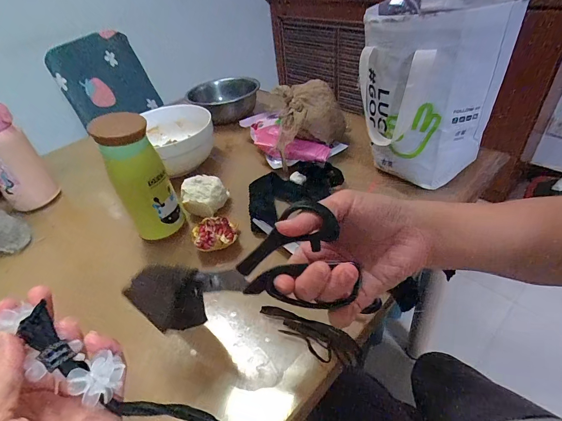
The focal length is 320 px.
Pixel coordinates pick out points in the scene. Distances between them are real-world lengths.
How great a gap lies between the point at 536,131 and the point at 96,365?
170.2cm

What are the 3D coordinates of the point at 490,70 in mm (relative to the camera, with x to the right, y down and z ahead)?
(265, -178, 404)

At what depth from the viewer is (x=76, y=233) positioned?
0.650 metres

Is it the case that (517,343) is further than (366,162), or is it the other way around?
(517,343)

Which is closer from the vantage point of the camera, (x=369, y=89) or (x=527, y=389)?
(x=369, y=89)

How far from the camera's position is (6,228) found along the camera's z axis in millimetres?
509

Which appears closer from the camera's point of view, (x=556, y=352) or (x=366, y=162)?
(x=366, y=162)

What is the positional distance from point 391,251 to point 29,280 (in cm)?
60.9

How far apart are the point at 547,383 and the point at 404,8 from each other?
3.371 ft

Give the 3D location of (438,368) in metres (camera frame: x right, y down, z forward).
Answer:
(0.316, 0.316, 0.640)

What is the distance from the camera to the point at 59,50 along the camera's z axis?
108.6 centimetres

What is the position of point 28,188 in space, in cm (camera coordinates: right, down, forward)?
(-44.9, -3.9, 56.8)

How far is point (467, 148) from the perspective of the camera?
0.475 m

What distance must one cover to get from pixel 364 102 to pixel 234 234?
292 millimetres

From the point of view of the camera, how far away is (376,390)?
55.7 cm

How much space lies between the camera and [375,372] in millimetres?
1010

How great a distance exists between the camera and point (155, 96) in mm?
1473

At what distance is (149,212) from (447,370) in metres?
0.626

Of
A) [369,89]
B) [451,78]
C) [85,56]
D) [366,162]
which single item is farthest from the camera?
[85,56]

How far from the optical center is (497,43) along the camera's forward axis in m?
0.383

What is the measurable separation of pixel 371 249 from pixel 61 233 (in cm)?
63.0

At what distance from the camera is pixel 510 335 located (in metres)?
0.925

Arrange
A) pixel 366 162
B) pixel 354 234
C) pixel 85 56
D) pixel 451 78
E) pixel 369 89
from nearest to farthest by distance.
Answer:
pixel 354 234
pixel 451 78
pixel 369 89
pixel 366 162
pixel 85 56
